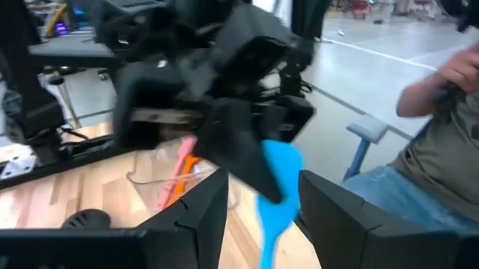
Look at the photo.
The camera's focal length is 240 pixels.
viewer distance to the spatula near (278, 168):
6.7 in
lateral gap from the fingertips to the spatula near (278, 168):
0.6 in right
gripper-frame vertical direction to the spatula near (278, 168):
down
